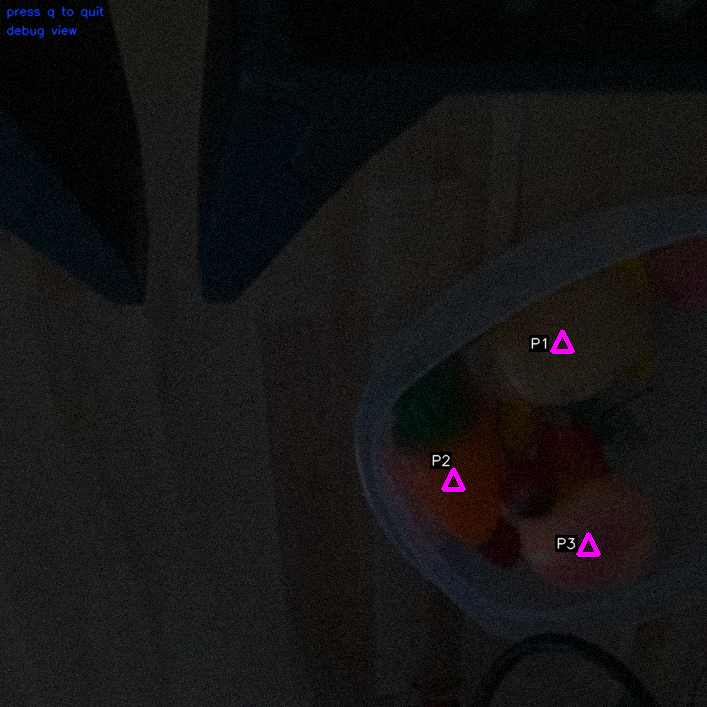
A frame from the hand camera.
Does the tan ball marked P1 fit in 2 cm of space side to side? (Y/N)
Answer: N
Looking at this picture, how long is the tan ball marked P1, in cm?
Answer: That's around 5.9 cm.
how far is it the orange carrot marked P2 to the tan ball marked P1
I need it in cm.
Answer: Just about 7.2 cm.
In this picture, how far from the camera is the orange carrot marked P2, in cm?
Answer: The camera is 32.9 cm from the orange carrot marked P2.
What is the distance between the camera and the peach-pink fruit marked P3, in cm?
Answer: Around 33.4 cm.
